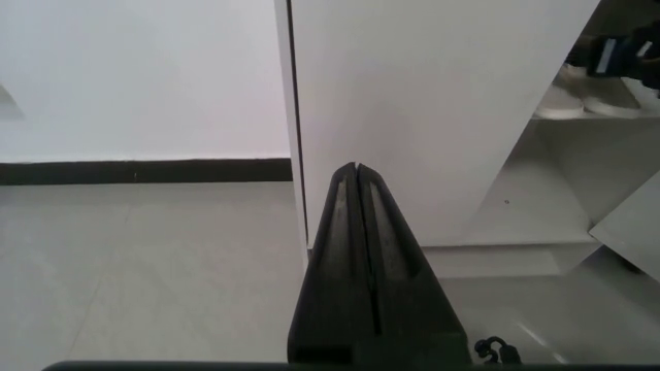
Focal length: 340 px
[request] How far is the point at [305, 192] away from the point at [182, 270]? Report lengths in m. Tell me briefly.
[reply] distance from the point at [305, 192] to the point at [182, 270] is roughly 0.372 metres
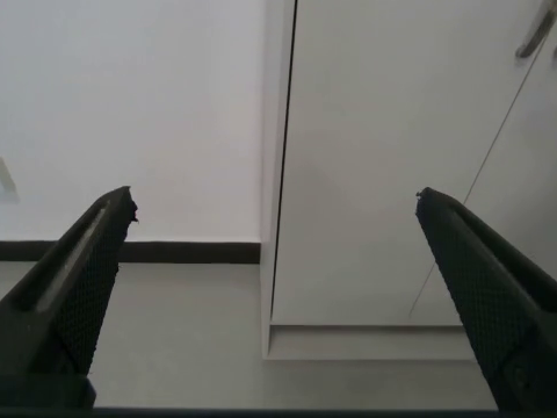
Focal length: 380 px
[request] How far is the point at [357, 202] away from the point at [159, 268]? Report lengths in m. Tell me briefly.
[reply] distance from the point at [357, 202] to the point at [159, 268] is roughly 0.561 metres
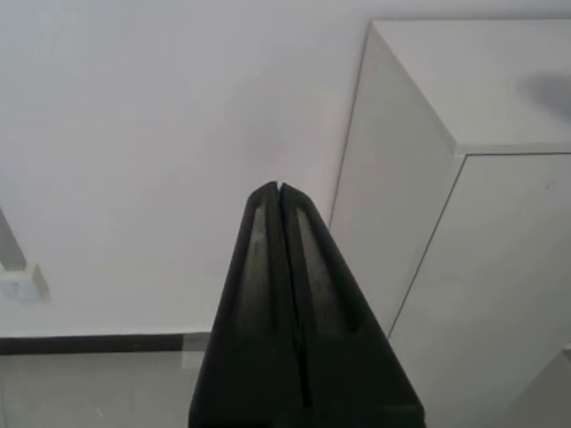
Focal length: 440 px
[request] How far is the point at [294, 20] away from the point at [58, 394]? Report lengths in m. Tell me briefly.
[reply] distance from the point at [294, 20] to the point at [58, 394] is roughly 0.846 metres
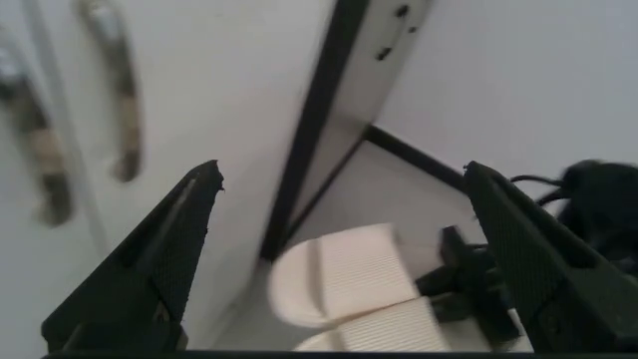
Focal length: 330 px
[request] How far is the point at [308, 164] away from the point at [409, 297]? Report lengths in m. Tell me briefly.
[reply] distance from the point at [308, 164] to the point at [409, 297] is roughly 0.282 metres
